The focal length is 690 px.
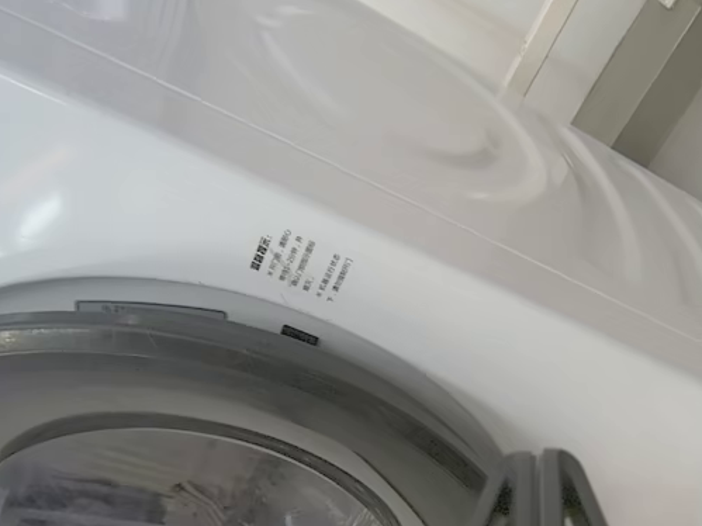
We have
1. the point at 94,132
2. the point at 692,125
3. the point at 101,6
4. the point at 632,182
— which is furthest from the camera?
the point at 692,125

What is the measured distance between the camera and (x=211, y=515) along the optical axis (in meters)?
0.54

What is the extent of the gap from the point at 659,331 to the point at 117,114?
0.33 m

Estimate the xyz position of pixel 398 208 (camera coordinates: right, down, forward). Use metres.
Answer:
(0.029, -0.032, 0.416)

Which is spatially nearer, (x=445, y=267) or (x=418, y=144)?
(x=445, y=267)

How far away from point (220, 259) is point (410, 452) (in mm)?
151

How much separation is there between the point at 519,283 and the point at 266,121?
6.82 inches

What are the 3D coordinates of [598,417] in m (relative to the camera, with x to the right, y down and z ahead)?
(0.160, 0.100, 0.424)

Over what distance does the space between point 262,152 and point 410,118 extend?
0.18 m

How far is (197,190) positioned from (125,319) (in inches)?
2.93

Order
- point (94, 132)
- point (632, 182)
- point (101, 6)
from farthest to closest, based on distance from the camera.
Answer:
point (632, 182)
point (101, 6)
point (94, 132)

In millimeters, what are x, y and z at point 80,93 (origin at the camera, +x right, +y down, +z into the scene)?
(-125, -79, 379)

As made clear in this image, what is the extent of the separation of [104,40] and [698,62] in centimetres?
92.8

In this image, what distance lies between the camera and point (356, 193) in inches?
16.05

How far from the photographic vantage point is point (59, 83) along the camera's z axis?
377 mm

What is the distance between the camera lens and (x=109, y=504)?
0.53m

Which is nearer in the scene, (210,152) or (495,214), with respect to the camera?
(210,152)

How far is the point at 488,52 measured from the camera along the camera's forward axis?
126.6cm

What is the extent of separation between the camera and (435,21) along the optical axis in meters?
1.26

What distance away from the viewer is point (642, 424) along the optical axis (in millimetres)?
423

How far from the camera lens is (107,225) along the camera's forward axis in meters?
0.40

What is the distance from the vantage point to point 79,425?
44.0cm

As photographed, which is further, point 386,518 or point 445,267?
point 386,518
